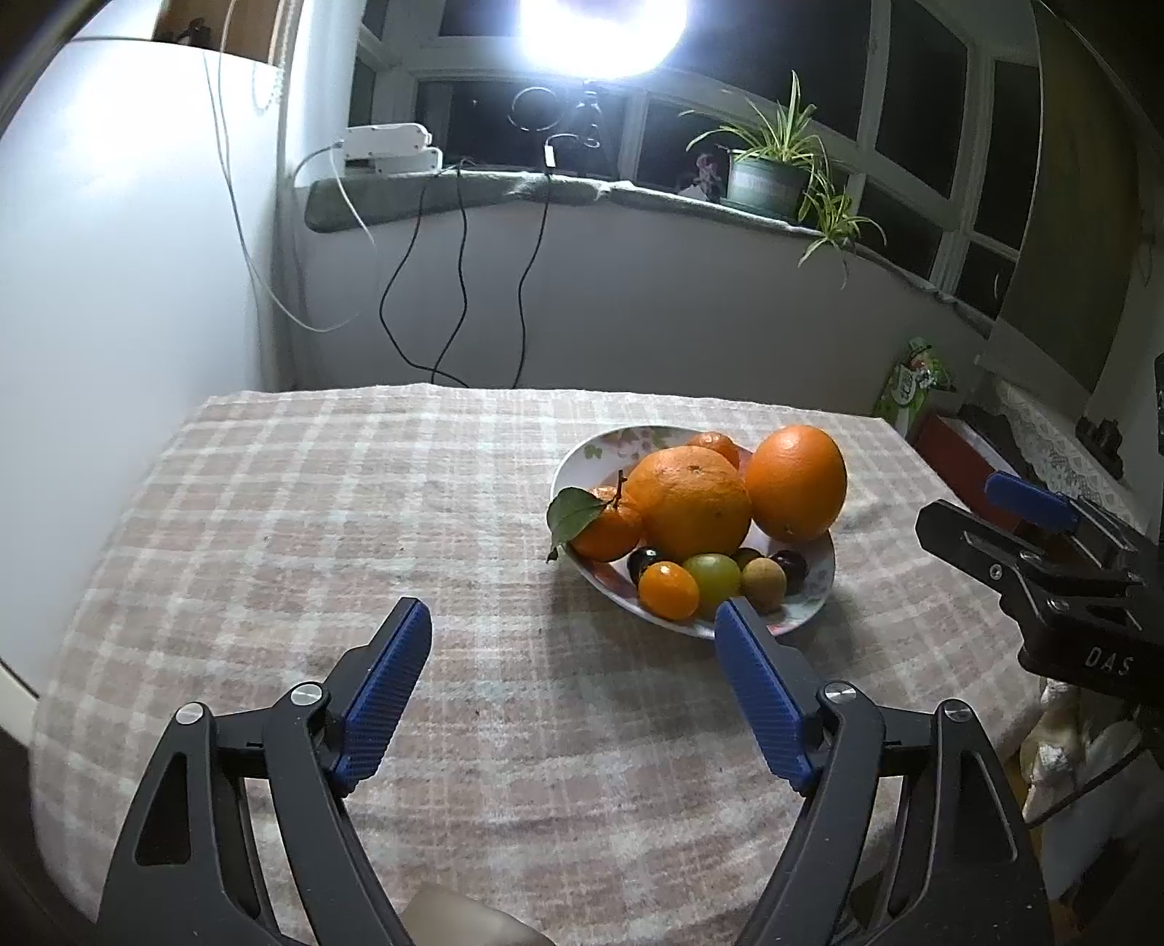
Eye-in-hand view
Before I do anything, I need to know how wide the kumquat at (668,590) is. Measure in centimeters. 3.0 cm
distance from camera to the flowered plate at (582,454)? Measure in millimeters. 287 mm
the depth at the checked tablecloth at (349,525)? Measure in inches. 10.0 in
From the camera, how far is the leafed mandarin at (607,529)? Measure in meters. 0.208 m
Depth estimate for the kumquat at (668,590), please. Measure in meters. 0.191 m
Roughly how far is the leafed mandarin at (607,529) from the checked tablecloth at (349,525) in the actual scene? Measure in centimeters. 16.3 cm
